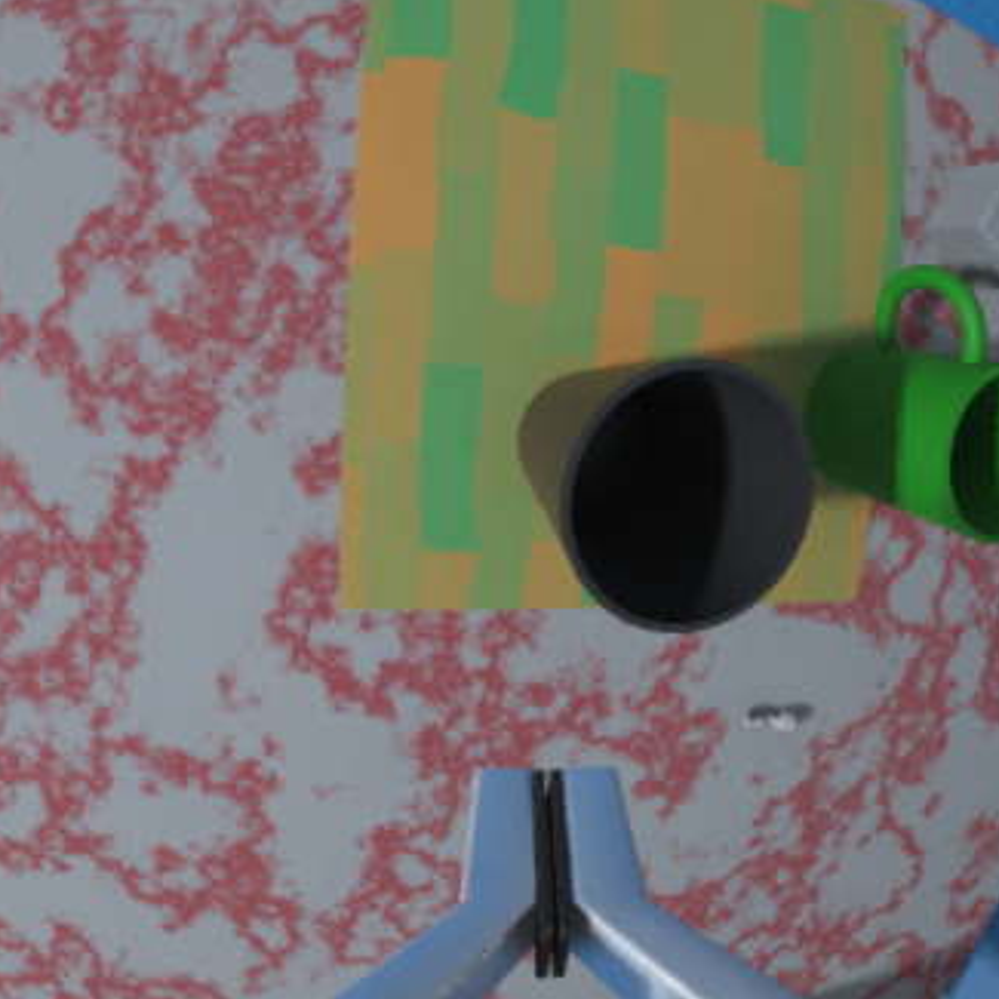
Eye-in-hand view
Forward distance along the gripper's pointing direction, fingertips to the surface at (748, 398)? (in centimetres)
13.8 cm
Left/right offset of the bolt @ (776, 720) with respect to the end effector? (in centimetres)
13.2 cm right
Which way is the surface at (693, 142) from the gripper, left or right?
right
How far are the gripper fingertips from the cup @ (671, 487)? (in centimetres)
19.9 cm
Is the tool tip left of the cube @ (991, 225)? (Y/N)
Y
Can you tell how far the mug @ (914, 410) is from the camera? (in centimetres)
27.7 cm
